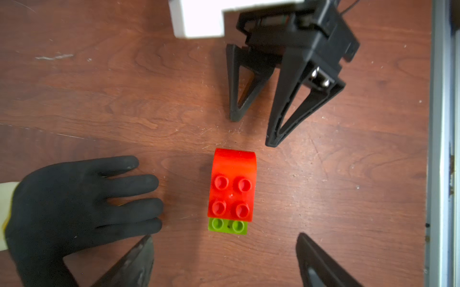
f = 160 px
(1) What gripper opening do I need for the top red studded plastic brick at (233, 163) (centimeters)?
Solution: It's about 3.3 centimeters across.
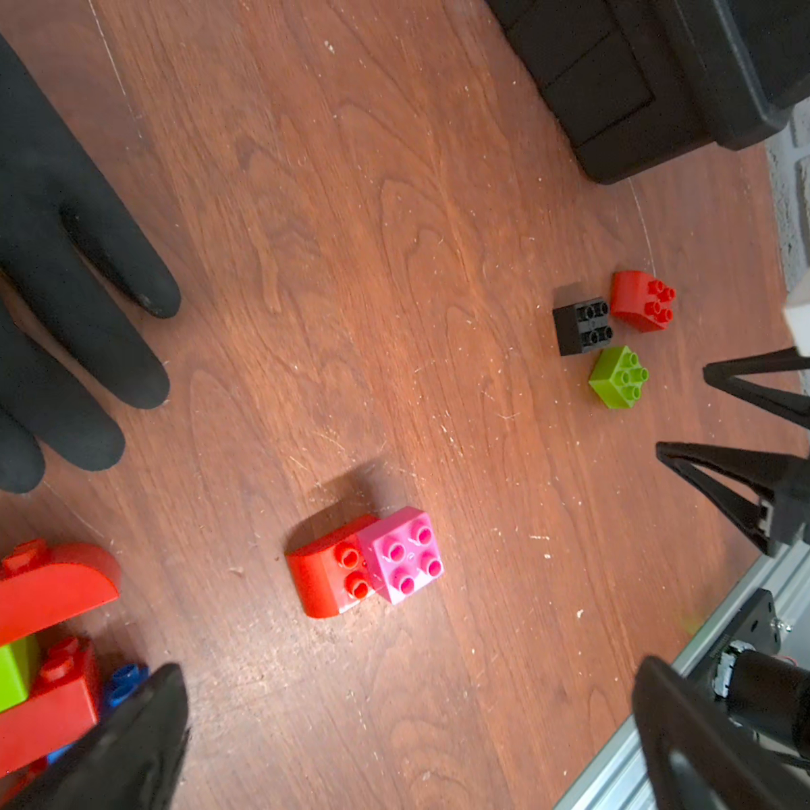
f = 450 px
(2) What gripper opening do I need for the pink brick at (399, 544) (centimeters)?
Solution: It's about 3.6 centimeters across.
